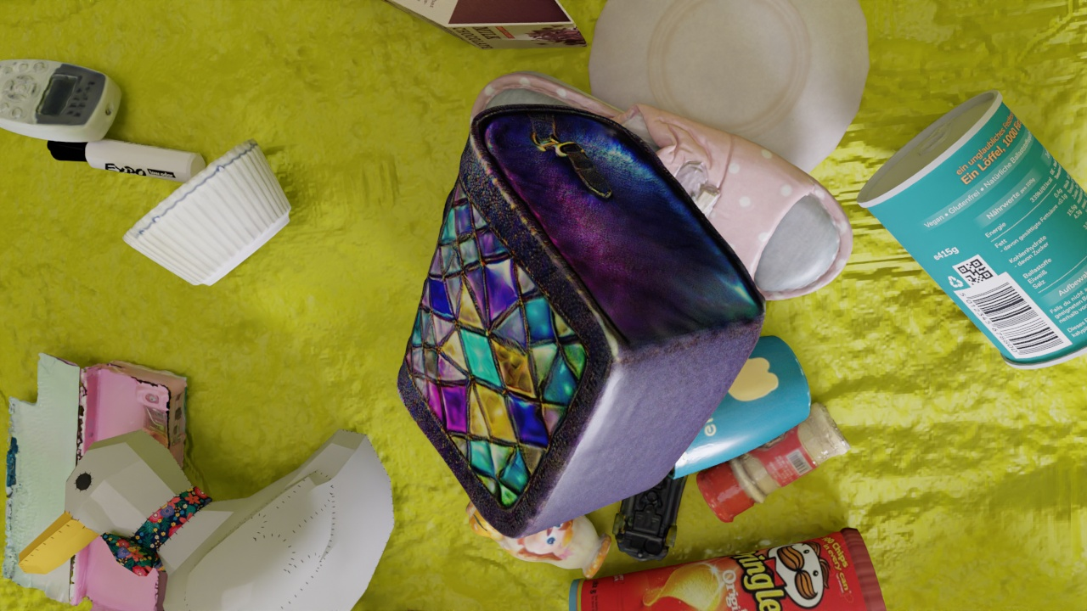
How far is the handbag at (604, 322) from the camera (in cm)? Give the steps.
Edges: (525, 103), (525, 535)
Actual span ≈ 26.8 cm
Span in the image = 535 - 103 = 432 px
Focal length ≈ 780 px
Depth = focal length · actual span / span in the image = 780 · 26.8 / 432 = 48.4 cm
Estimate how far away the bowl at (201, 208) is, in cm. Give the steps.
Edges: (134, 249), (261, 150)
Actual span ≈ 11.8 cm
Span in the image = √((261 - 134)² + (249 - 150)²) = 161 px
Depth = focal length · actual span / span in the image = 780 · 11.8 / 161 = 57.2 cm
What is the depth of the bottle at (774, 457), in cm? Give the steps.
Edges: (706, 502), (836, 423)
Actual span ≈ 11.1 cm
Span in the image = √((836 - 706)² + (502 - 423)²) = 152 px
Depth = focal length · actual span / span in the image = 780 · 11.1 / 152 = 57.0 cm
